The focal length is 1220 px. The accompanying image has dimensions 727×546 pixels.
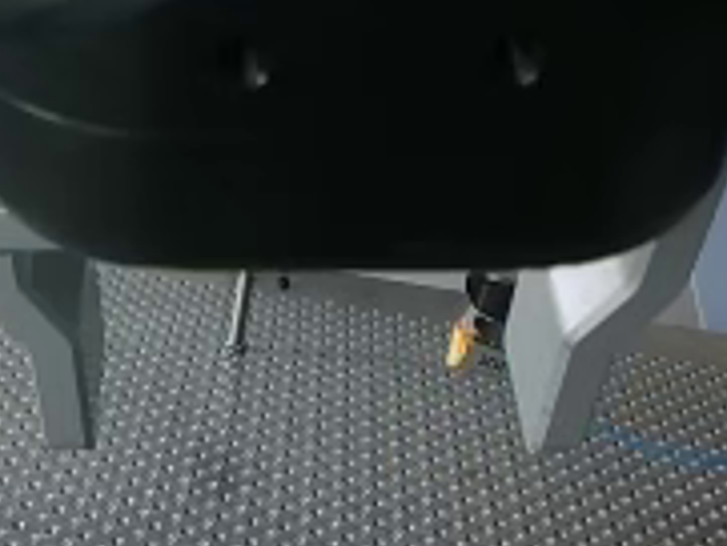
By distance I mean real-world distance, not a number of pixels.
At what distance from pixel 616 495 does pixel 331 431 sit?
20.0 cm

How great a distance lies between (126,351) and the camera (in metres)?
0.899

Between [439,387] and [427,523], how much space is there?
17.1 centimetres

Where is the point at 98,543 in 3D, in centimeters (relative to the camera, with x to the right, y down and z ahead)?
(-15.6, 16.1, 70.3)

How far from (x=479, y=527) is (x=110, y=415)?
25.9cm

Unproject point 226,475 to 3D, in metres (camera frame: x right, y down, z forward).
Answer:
(-0.089, 0.133, 0.790)

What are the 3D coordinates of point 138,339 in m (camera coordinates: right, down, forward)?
(-0.171, 0.050, 0.918)

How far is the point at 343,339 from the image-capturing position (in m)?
0.979

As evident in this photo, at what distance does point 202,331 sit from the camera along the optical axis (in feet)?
3.112

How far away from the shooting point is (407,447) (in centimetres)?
86.2

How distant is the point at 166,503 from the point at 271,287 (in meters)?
0.317

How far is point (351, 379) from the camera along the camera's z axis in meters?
0.927

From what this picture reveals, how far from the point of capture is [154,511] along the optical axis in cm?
74.2

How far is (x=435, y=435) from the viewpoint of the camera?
2.896 ft

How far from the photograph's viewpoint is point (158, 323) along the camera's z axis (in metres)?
0.944

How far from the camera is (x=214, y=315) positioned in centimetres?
97.4
